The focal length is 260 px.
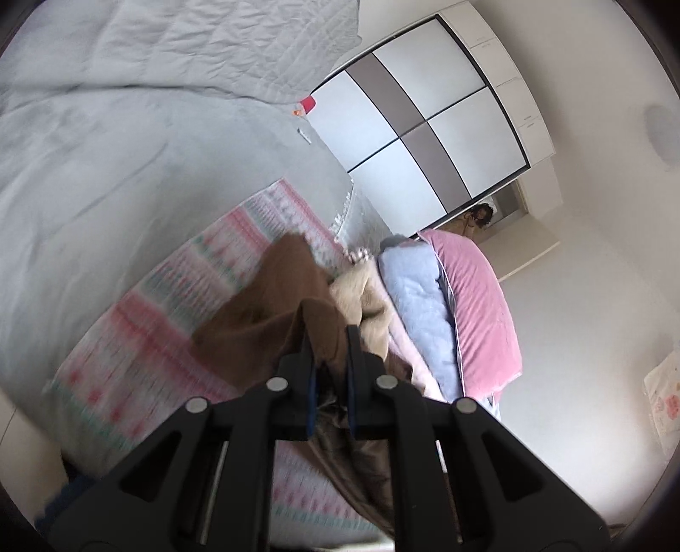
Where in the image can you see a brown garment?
(272, 314)

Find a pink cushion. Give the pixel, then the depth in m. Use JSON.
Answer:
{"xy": [480, 306], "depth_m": 0.807}

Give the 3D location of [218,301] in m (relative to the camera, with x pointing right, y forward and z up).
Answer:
(-0.159, 0.356, -0.042)

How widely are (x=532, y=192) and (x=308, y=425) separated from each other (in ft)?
11.559

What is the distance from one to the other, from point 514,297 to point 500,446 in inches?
110.32

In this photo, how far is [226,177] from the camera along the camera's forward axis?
52.7 cm

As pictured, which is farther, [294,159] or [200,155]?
[294,159]

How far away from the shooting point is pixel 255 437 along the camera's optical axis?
0.055 m

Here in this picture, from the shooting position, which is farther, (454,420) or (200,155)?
(200,155)

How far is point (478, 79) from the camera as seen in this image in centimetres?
155.5

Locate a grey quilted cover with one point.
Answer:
(170,51)

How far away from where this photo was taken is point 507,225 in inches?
113.40

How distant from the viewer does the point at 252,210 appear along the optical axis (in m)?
0.540

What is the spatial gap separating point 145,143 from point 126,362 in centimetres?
37.4

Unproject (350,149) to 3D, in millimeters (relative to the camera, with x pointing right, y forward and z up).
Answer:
(192, 2105, 1063)

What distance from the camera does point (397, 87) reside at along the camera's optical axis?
1752 millimetres

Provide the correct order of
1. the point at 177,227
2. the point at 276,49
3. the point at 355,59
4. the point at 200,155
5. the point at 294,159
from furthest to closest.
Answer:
the point at 355,59 → the point at 294,159 → the point at 276,49 → the point at 200,155 → the point at 177,227

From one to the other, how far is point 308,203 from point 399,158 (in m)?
1.622

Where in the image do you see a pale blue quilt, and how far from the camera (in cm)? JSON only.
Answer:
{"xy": [421, 306], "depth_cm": 82.8}

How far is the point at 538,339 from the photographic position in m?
1.693

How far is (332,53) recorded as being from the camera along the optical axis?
104.6 centimetres
